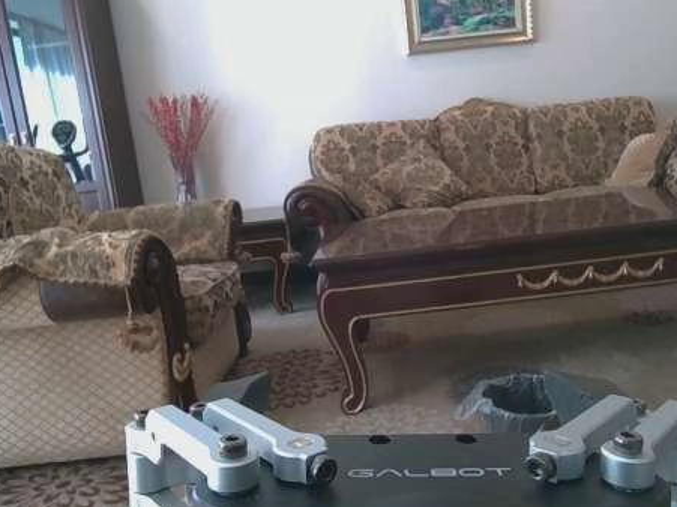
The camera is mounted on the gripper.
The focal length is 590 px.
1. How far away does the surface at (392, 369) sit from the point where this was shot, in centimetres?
Around 216.8 centimetres.
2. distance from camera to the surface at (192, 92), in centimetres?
Around 373.9 centimetres.
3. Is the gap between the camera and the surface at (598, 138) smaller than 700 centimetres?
Yes.
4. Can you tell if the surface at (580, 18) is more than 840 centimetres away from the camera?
No.
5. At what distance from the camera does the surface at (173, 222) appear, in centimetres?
Around 240.6 centimetres.
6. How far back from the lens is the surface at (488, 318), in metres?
Around 2.613 metres.
